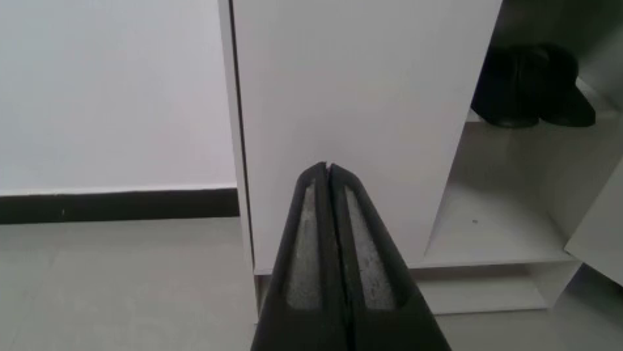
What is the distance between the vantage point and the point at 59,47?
621 mm

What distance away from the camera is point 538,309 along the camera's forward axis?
0.717 m

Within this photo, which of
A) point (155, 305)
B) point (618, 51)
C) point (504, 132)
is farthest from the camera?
point (504, 132)

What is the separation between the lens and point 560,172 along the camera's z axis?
66.7 cm

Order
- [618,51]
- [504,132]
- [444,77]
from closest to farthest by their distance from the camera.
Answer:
1. [444,77]
2. [618,51]
3. [504,132]

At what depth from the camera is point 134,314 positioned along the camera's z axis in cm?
66.7

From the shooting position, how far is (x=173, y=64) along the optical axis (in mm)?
651

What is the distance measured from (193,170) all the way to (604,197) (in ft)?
2.043

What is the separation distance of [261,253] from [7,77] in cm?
48.2

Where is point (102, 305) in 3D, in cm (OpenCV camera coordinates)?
(-34.3, 21.3, 67.8)

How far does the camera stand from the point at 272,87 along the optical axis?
1.313ft

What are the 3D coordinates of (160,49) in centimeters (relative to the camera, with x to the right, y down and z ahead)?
(-22.5, -18.7, 63.5)

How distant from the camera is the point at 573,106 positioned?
53.3 centimetres

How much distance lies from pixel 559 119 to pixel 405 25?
260mm

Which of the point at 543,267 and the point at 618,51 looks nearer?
the point at 618,51

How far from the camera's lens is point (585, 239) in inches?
23.32

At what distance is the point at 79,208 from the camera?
0.786 m

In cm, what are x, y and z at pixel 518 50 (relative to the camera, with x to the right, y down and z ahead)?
(29.5, -17.8, 63.5)

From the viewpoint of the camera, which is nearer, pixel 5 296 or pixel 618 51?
pixel 618 51

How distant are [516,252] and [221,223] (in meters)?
0.507

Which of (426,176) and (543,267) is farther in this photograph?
(543,267)

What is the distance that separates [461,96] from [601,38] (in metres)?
0.292

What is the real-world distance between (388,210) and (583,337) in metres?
0.431
